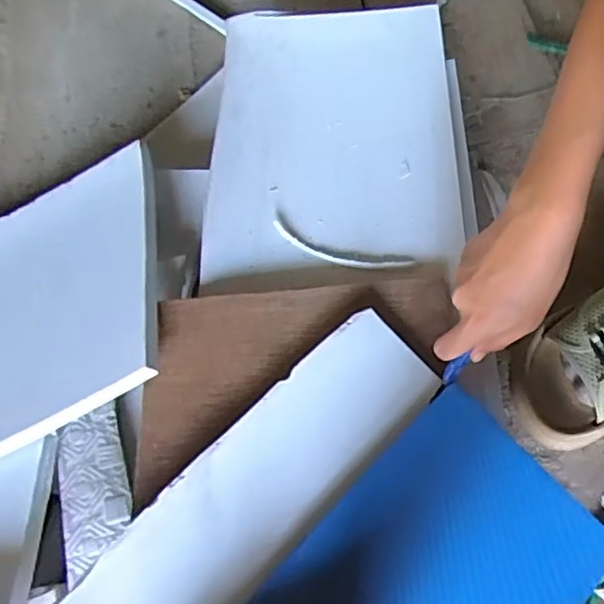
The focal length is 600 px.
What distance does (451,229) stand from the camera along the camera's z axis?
0.492 metres

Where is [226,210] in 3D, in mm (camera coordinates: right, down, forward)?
(-59, -82, 536)

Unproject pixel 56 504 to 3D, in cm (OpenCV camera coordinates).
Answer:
(-16.7, 14.0, 50.6)

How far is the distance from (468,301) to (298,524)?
0.181m

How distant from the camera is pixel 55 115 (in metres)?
0.693

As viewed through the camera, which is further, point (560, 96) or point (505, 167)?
point (505, 167)

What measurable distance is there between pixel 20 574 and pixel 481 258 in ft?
1.234

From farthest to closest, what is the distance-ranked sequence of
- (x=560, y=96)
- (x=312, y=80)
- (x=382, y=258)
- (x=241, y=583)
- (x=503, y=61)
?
(x=503, y=61) → (x=312, y=80) → (x=382, y=258) → (x=241, y=583) → (x=560, y=96)

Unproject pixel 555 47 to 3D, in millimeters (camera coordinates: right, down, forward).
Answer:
(296, -298, 629)

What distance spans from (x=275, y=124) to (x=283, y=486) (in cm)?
31.6

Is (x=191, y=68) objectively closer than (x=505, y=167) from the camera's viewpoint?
No

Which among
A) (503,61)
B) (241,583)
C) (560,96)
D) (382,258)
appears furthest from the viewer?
(503,61)

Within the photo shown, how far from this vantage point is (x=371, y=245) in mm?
504

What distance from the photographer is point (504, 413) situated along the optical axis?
0.514 meters

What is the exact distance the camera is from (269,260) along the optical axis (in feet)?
1.679

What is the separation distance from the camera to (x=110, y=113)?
68.4 centimetres

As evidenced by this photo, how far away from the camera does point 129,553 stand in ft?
1.415

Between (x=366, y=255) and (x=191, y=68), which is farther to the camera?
(x=191, y=68)

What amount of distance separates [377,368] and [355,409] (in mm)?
32

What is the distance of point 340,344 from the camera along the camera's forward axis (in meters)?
0.449

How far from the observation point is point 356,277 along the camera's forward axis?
0.495 metres

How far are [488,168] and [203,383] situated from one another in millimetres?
355

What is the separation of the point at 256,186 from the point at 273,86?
11.1 centimetres
